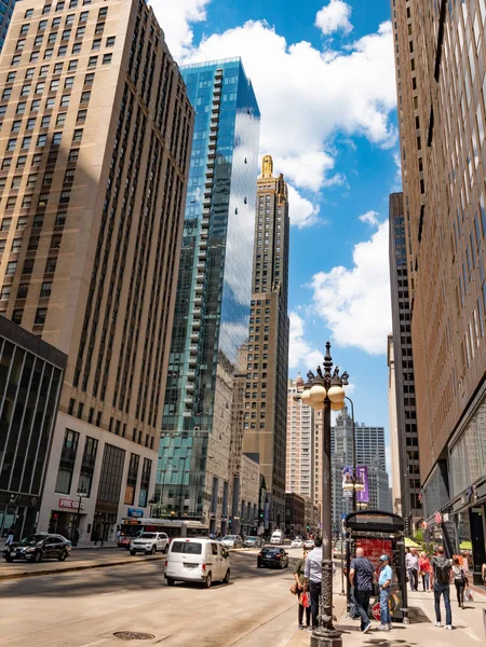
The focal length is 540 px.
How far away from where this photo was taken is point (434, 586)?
1538cm

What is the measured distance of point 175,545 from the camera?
70.4ft

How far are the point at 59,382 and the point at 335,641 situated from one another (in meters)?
48.4

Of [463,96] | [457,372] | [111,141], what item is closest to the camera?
[463,96]

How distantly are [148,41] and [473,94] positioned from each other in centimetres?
6377

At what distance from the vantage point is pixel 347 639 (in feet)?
39.7

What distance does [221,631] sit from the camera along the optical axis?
12336 mm

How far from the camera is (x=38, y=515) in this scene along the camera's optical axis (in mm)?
49531

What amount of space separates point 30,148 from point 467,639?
70.0m

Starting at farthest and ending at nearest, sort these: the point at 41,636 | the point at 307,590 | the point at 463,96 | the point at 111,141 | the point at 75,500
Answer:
the point at 111,141, the point at 75,500, the point at 463,96, the point at 307,590, the point at 41,636

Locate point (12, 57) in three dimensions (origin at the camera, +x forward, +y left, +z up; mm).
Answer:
(74750, 31746, 36653)

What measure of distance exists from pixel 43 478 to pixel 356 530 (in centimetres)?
4134

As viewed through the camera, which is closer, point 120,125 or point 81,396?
point 81,396

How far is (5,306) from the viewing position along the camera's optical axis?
60.4 m

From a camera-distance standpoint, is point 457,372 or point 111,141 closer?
point 457,372

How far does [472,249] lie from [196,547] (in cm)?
2119

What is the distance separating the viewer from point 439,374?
163ft

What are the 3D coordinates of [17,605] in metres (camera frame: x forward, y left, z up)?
(13.62, 5.65, -7.09)

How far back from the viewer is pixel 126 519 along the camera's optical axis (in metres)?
54.5

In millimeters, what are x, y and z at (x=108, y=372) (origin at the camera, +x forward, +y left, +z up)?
(65250, 16160, -5906)

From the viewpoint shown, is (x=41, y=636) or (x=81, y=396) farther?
(x=81, y=396)

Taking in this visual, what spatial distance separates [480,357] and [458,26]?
20135 mm

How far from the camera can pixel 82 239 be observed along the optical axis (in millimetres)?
61000
